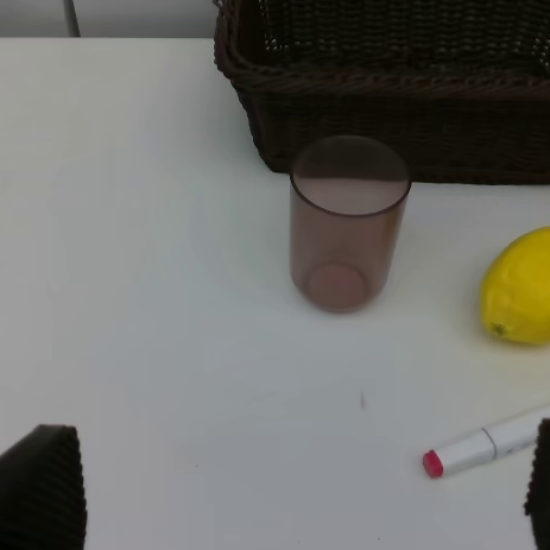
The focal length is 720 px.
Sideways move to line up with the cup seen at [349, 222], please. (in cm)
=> 3.1 to the right
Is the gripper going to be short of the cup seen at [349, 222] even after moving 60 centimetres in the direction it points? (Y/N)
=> N
